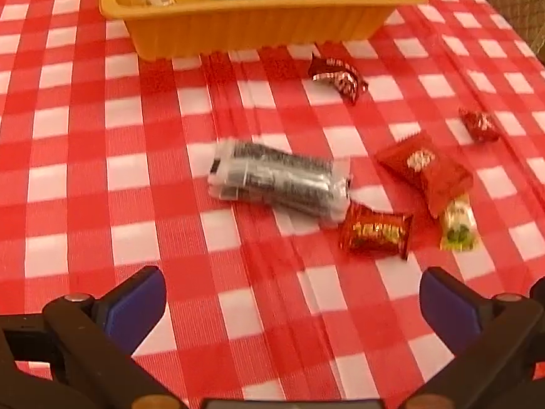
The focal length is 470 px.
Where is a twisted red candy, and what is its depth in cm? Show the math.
Position in the image: (337, 75)
Opposite edges: (310, 60), (362, 91)
Apparent size = sqrt((362 - 310)^2 + (91 - 60)^2) = 61 px
Physical size ≈ 5.0 cm
Depth = focal length * physical size / apparent size = 470 * 5.0 / 61 = 38.5 cm
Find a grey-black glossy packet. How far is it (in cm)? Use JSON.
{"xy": [277, 181], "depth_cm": 28.4}
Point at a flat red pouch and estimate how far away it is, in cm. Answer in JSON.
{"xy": [425, 170], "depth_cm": 30.8}
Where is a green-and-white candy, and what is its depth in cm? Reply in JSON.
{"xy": [457, 227], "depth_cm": 29.8}
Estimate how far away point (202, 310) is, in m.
0.247
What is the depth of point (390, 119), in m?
0.371
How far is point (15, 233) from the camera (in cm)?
25.4
